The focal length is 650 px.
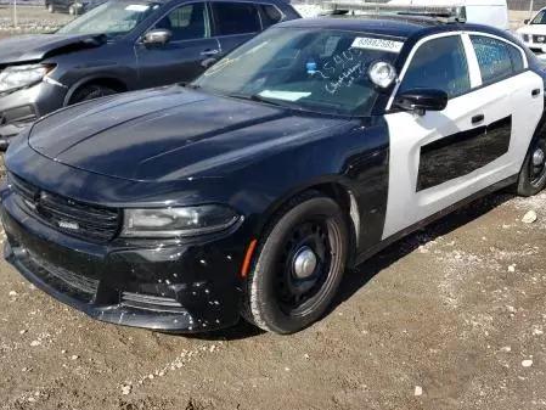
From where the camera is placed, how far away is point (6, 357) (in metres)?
3.32

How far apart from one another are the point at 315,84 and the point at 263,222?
4.54 ft

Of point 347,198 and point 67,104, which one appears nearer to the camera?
point 347,198

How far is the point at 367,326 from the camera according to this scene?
366 centimetres

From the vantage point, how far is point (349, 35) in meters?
4.37

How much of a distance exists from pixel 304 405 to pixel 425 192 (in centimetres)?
177

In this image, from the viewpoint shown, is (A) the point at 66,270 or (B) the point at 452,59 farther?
(B) the point at 452,59

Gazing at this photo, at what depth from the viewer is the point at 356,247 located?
3.77m

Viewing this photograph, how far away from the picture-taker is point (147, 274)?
296 centimetres

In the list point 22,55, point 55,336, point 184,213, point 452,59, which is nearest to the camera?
point 184,213

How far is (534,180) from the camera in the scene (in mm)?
5925

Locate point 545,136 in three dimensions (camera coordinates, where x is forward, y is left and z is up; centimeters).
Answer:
(586, -252, 63)

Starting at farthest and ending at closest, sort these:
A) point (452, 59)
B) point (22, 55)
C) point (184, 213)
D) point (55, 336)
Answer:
point (22, 55) > point (452, 59) > point (55, 336) > point (184, 213)

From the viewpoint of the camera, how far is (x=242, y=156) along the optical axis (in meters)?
3.18

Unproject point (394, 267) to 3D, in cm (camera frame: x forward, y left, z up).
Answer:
(443, -83, -42)

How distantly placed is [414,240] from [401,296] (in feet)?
3.17

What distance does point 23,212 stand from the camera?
3457mm

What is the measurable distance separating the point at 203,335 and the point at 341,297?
915mm

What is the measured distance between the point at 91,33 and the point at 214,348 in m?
4.83

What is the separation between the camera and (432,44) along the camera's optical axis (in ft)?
14.2

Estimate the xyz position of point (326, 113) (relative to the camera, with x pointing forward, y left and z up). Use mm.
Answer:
(3822, -319, 543)

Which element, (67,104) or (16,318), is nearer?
(16,318)

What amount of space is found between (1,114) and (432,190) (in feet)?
14.0
